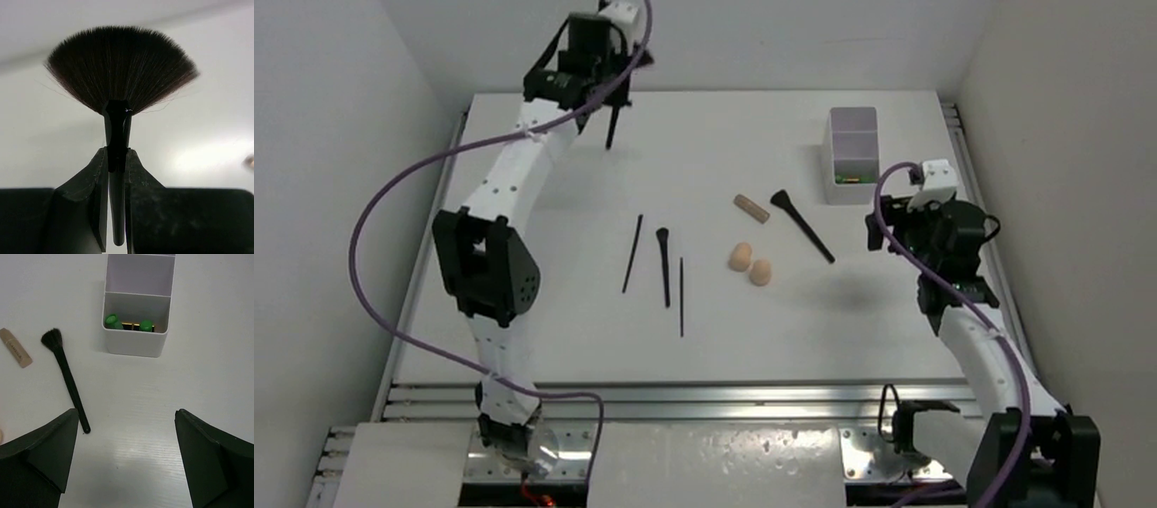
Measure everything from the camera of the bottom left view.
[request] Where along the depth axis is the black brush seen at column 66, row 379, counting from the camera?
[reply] 332 millimeters
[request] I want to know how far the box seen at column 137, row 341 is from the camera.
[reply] 311 millimeters
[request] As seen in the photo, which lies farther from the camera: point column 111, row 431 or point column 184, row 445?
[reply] Point column 111, row 431
